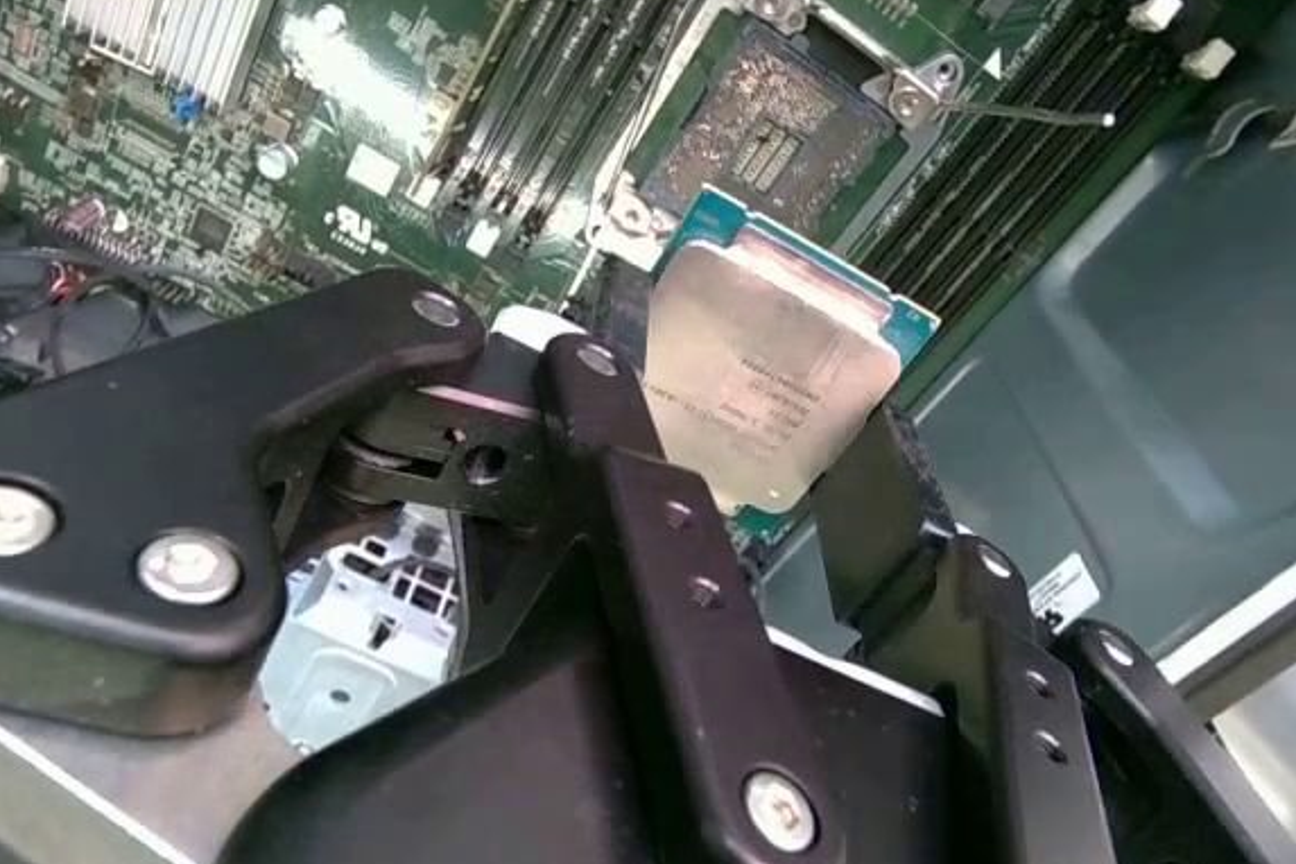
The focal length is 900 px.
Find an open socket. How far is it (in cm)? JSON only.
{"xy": [785, 118], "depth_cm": 25.4}
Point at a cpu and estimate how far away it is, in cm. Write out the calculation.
Position in the image: (772, 383)
Endpoints: (647, 299), (858, 426)
Apparent span = √((858 − 647)² + (426 − 299)²) = 246 px
True span ≈ 4.2 cm
Distance = focal length × true span ÷ apparent span = 900 × 4.2 ÷ 246 = 15.4 cm
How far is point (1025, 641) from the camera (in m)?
0.100
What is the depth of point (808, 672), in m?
0.087
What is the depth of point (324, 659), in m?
0.266
